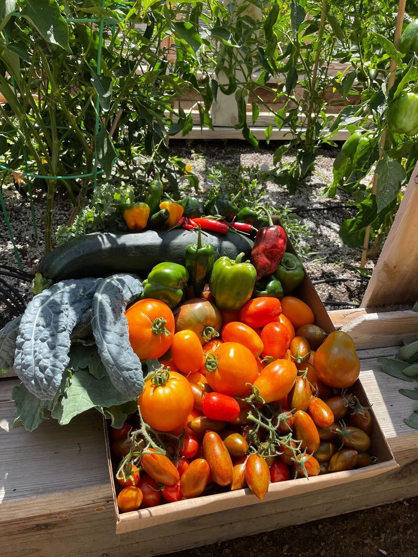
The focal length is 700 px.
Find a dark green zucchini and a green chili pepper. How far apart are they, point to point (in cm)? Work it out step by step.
Dark green zucchini: pixel (130, 252), depth ≈ 105.6 cm
Green chili pepper: pixel (199, 263), depth ≈ 106.2 cm
Gap across the image ≈ 10.6 cm
Depth gap = 106.2 - 105.6 = 0.6 cm
Total distance = √(gap across the image² + depth gap²) = √(10.6² + 0.6²) = 10.6 cm
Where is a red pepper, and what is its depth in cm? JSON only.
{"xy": [268, 248], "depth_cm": 108.5}
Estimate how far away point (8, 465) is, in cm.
91.8
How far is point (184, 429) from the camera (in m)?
0.93
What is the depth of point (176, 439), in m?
0.92
